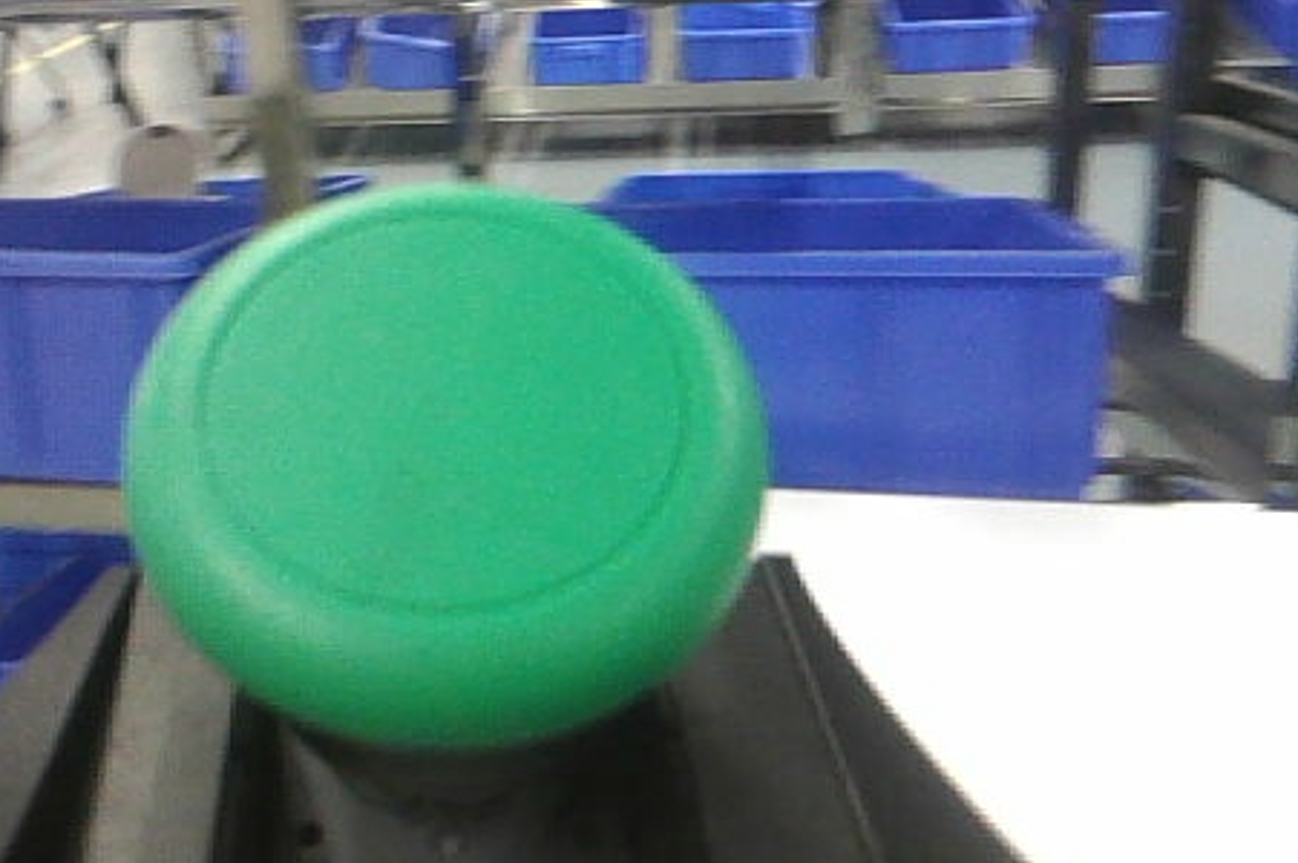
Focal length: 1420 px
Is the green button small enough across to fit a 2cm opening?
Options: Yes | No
No
